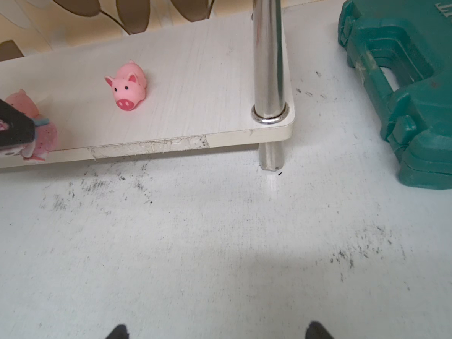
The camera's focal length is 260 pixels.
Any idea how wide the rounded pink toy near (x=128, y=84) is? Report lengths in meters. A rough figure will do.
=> Around 0.04 m across.
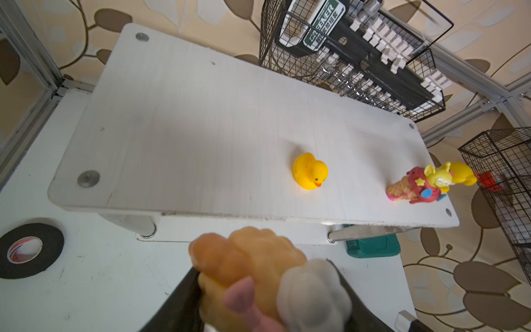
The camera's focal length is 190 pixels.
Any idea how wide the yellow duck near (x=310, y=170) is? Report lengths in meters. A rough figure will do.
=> Around 0.04 m across.
